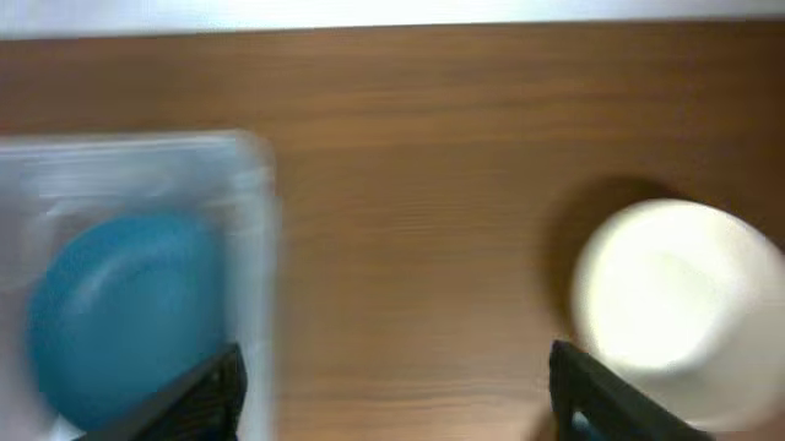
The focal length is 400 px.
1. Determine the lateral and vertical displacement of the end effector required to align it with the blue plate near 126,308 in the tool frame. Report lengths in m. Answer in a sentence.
The gripper should go 0.256 metres to the left and 0.166 metres down.
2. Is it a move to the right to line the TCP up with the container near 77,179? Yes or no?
no
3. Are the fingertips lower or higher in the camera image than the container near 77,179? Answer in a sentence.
The fingertips are lower in the camera image.
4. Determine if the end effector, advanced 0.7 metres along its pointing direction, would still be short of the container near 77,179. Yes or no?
no
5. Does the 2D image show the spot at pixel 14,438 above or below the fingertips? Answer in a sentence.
In the 2D image, the spot at pixel 14,438 is below the fingertips.
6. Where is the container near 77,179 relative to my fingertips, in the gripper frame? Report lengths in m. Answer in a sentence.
Using the gripper's own axes, the move from the fingertips to the container near 77,179 is 0.299 metres to the left, 0.050 metres down and 0.285 metres forward.
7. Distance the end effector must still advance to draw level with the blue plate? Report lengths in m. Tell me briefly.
About 0.240 metres.
